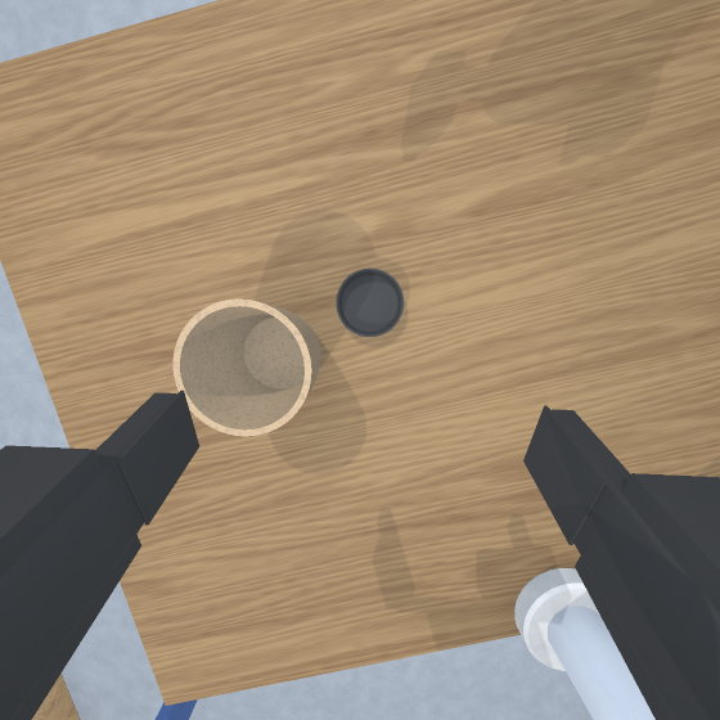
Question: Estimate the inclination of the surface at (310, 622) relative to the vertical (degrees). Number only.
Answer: 90

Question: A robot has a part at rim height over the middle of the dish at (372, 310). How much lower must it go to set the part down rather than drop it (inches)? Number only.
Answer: 0.5

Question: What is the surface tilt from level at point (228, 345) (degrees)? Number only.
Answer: 85

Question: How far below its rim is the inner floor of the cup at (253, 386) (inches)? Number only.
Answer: 3.4

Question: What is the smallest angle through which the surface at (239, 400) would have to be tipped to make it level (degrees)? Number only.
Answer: 86

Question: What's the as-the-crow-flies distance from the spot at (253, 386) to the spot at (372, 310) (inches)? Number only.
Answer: 4.6

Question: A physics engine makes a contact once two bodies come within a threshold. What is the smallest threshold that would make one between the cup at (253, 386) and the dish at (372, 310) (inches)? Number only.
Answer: 0.9

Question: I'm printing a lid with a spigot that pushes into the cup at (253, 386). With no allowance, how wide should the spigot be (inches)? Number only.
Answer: 2.9

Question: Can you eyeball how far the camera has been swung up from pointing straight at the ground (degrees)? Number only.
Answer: 7

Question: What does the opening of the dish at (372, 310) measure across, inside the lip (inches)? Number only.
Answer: 2.0

